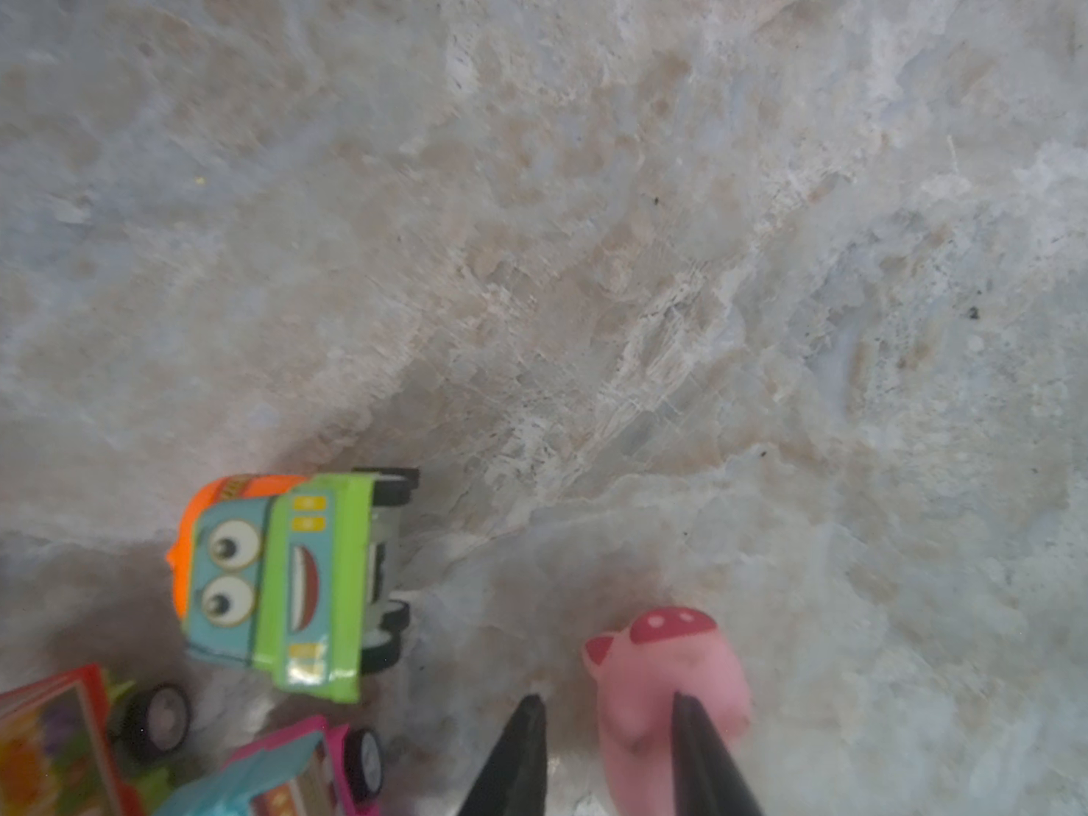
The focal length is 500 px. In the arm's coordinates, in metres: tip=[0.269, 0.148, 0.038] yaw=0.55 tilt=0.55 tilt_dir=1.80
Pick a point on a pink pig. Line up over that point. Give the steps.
Pink pig: at (669, 654)
Going straight down, the gripper lands at: (581, 666)
Gap right in the image ≈ 0.012 m
Gap up in the image ≈ 0.012 m
Image right, in the arm's axes = (cos(yaw), sin(yaw)) = (cos(0.55), sin(0.55)) = (0.853, 0.523)
Image up, in the arm's axes = (-sin(yaw), cos(yaw)) = (-0.523, 0.853)
Move = gap right · image right + gap up · image up = 0.012 · (0.853, 0.523) + 0.012 · (-0.523, 0.853) = (0.004, 0.017) m
Goal = tip + move = (0.269, 0.148) + (0.004, 0.017) = (0.273, 0.165) m
Length of the move = √(0.004² + 0.017²) = 0.017 m
Lined up before moving (within 0.02 m)? 0.017 < 0.02, so yes
